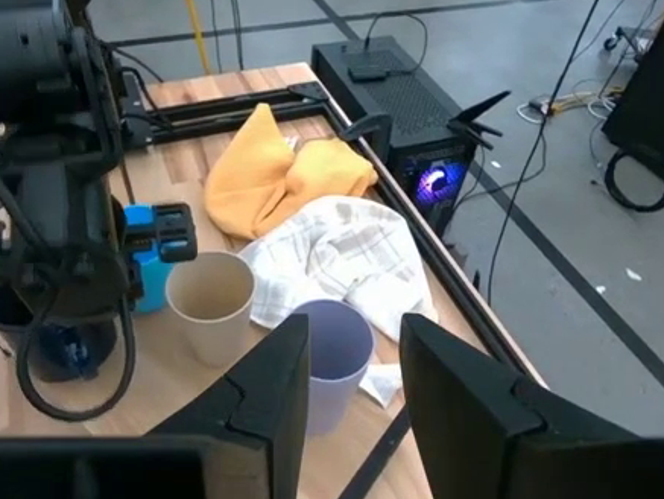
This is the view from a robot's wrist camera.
farther from camera: the surface at (x=607, y=131) than the surface at (x=456, y=308)?
Options: No | Yes

Yes

How far away from the viewer does the surface at (x=336, y=145) sit?
Options: 42.3 centimeters | 147.4 centimeters | 79.0 centimeters

79.0 centimeters

How far are the surface at (x=336, y=145) and the surface at (x=517, y=155) from each other?
Options: 175.4 centimeters | 308.2 centimeters

175.4 centimeters

Range to the surface at (x=70, y=384)?
Options: 48.8 centimeters | 85.2 centimeters

48.8 centimeters

